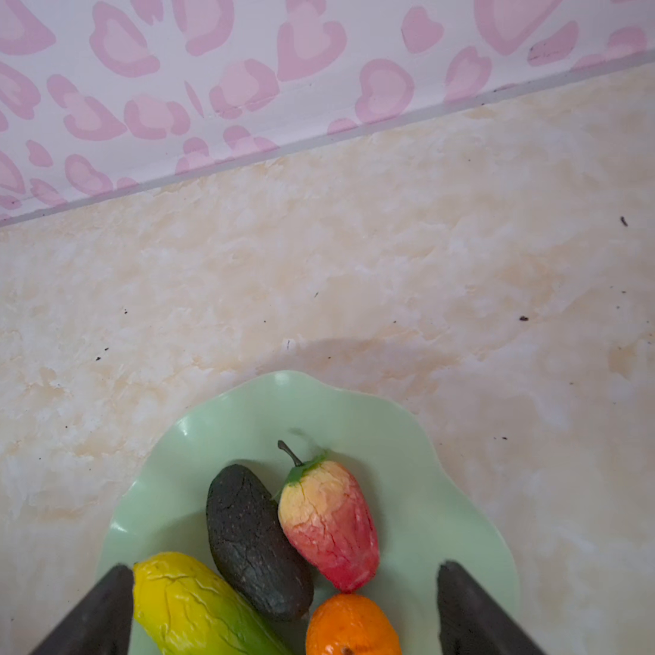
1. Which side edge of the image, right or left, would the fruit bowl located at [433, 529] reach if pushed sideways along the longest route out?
Left
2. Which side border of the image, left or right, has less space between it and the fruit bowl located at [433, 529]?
Right
